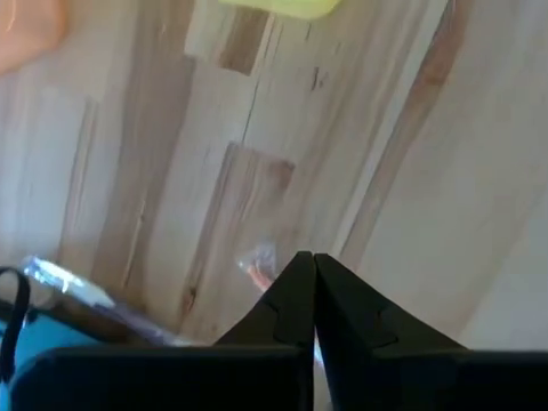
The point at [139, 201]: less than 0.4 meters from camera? Yes.
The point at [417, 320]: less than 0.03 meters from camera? No.
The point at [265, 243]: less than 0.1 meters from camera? No.
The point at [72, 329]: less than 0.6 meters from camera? Yes.
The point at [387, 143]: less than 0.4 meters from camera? Yes.
